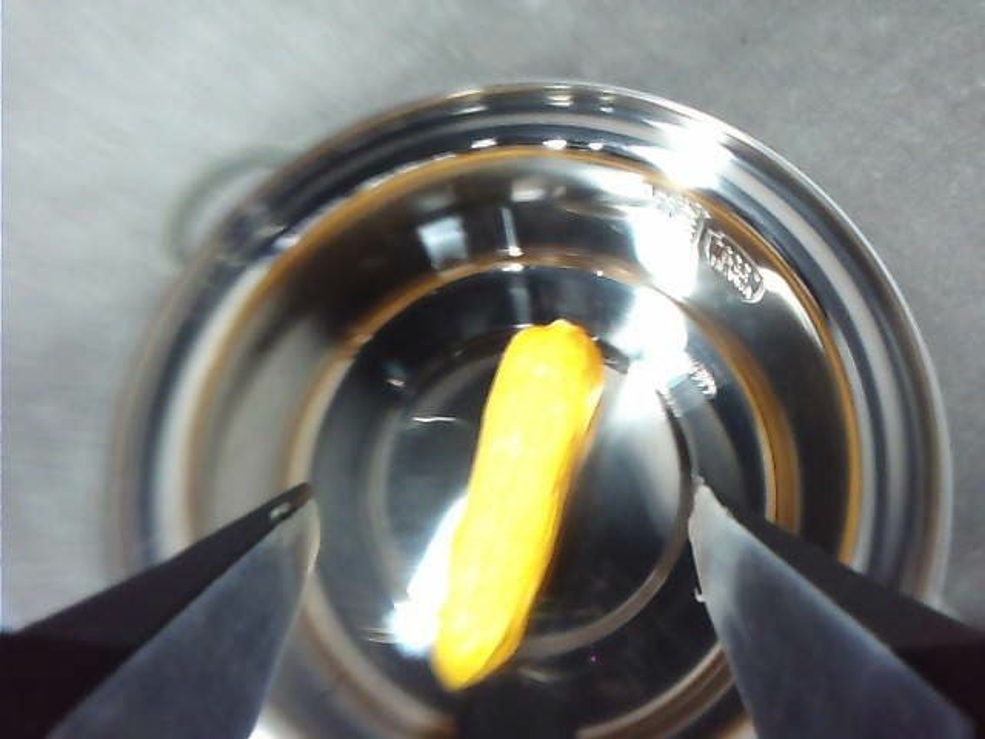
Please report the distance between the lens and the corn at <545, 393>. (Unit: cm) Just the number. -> 24.9
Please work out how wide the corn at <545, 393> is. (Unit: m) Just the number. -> 0.034
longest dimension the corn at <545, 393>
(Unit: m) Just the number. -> 0.133
